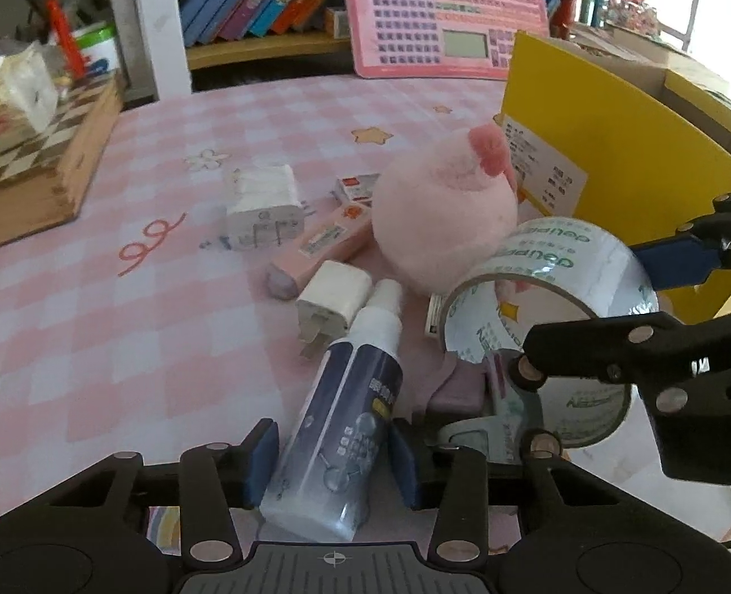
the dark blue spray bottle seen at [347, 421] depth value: 13.5 centimetres
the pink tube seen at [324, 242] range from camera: 22.3 centimetres
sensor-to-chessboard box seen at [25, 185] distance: 22.5 centimetres
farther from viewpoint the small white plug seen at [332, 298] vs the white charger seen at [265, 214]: the white charger
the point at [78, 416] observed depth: 16.0 centimetres
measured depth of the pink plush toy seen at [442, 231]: 17.8 centimetres
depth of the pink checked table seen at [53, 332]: 19.2 centimetres
